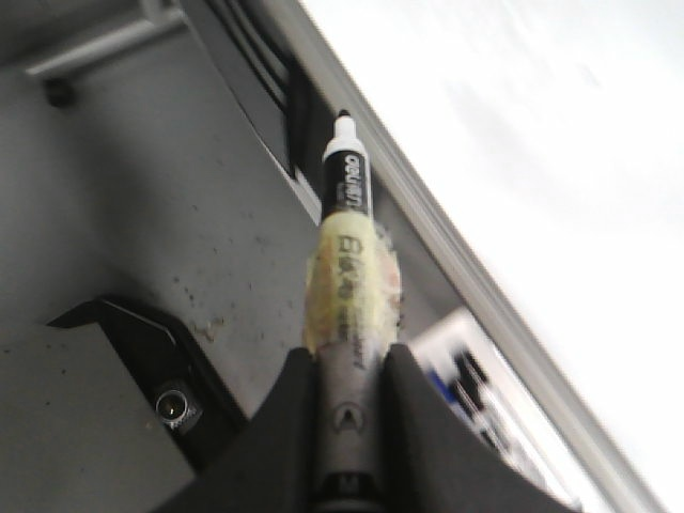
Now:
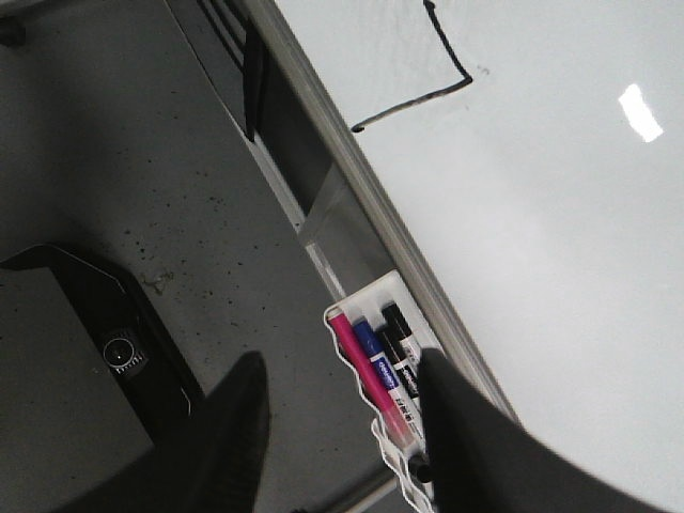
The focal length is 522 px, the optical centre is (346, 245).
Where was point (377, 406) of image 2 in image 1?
hidden
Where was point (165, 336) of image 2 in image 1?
[217, 385]
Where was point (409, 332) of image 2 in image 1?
[487, 383]
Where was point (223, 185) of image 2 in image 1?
[269, 226]
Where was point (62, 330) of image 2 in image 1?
[114, 387]
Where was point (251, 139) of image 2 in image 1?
[294, 178]
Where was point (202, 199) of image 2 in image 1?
[248, 241]
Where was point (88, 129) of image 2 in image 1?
[135, 181]
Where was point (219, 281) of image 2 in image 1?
[269, 324]
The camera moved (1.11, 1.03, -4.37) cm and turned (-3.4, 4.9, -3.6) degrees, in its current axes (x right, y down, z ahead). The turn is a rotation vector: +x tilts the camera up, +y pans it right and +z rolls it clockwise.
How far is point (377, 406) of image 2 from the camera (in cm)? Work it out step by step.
In image 1: hidden, so can't triangulate
Depth ≈ 46.1 cm
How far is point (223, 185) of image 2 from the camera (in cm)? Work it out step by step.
In image 1: (269, 226)
Lens distortion: small
With the camera's turn undone = (269, 226) rotated by (3.4, -4.9, 3.6) degrees = (225, 188)
Disparity in y = 188 − 185 = 3 px, too small to triangulate
Depth ≈ 117.3 cm
